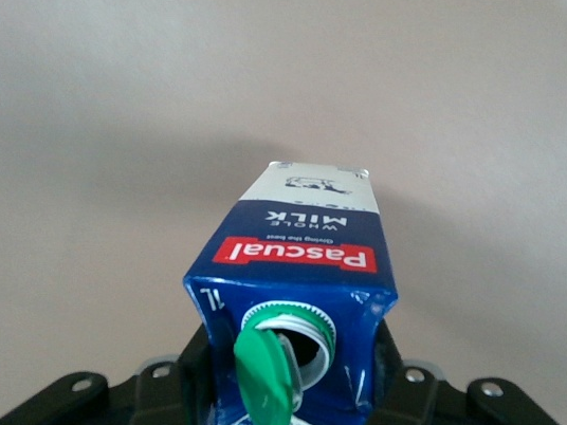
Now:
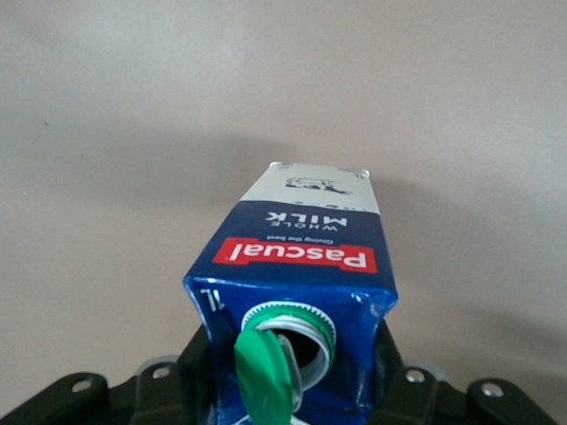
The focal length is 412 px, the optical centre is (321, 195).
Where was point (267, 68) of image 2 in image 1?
[175, 1]
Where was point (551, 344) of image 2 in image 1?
[451, 305]
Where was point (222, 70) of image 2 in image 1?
out of view
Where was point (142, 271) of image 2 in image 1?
[36, 203]
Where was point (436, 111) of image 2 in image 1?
[342, 58]
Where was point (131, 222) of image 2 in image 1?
[28, 150]
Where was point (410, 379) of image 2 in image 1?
on the gripper
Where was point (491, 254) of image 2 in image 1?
[393, 208]
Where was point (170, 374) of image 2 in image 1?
on the gripper
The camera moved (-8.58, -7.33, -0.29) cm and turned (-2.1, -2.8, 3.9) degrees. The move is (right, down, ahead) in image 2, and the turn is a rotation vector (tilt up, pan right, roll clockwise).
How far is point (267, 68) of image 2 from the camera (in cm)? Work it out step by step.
In image 1: (175, 1)
Lens distortion: small
Corrected for the turn = (175, 1) rotated by (2.1, 2.8, -3.9) degrees = (182, -5)
Parallax in x = 182 - 267 = -85 px
Pixels from centre = 182 - 321 = -139 px
Depth = (focal length * move right - pixels from centre * move ahead) / parallax = (412 * (-8.58) - (-139) * (-0.29)) / (-85) = (-3534.96 - 40.31) / (-85) = -3575.27 / (-85) = 42.1 cm
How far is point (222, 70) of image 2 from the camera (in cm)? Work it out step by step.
In image 1: out of view, so can't triangulate
Depth: about 41.6 cm
